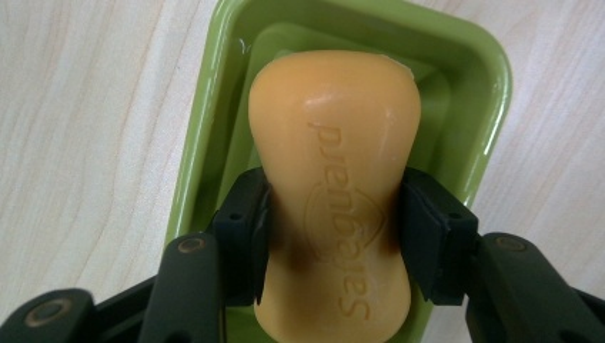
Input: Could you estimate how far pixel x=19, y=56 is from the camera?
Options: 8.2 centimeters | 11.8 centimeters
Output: 11.8 centimeters
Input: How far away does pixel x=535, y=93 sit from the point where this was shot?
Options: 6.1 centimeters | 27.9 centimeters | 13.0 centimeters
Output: 13.0 centimeters
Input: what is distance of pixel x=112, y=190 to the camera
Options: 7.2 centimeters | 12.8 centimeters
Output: 12.8 centimeters
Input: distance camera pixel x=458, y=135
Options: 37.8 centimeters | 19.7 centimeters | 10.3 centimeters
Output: 10.3 centimeters
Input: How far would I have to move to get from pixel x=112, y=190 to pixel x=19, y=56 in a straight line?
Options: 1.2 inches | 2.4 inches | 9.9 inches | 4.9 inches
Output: 2.4 inches
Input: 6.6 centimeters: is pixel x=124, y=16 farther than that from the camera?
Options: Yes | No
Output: Yes
